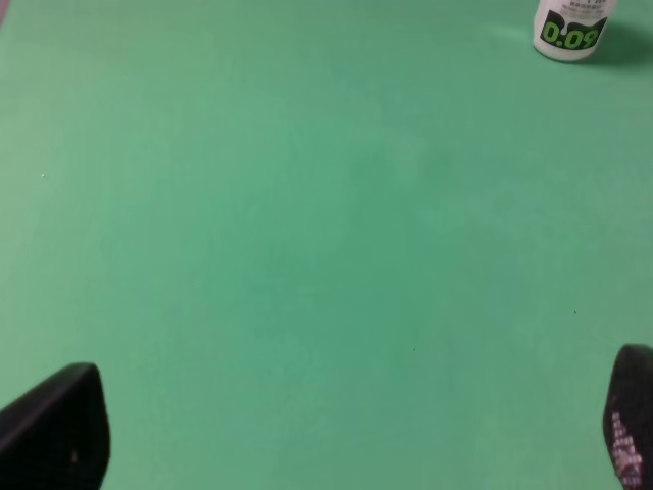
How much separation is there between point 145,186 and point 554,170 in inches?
9.85

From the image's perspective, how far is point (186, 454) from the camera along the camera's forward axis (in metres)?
0.275

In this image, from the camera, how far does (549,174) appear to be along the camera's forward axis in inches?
14.88

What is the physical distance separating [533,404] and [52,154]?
32.4 centimetres

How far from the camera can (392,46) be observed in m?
0.471

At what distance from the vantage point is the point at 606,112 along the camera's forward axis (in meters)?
0.413

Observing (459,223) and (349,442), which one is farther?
(459,223)

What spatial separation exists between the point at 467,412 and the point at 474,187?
145 millimetres

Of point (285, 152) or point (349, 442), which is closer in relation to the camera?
point (349, 442)

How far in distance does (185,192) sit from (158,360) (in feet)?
0.378

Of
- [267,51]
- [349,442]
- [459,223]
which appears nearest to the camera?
[349,442]

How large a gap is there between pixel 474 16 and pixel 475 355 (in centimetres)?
30.5

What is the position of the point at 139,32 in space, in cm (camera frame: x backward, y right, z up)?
(-49.5, -14.7, 16.5)

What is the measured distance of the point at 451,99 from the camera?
0.427 m

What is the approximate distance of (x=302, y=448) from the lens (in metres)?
0.274

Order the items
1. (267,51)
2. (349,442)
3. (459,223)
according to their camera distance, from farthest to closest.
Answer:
(267,51) > (459,223) > (349,442)

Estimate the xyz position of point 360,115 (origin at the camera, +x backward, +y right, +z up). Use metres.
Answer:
(-0.420, 0.024, 0.085)

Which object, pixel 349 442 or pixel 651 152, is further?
pixel 651 152

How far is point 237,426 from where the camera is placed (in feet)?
0.925

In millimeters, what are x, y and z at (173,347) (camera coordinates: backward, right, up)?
(-309, -75, -53)

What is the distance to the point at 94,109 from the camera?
0.433 metres

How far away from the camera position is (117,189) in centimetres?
38.2

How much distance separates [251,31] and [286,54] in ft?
0.144
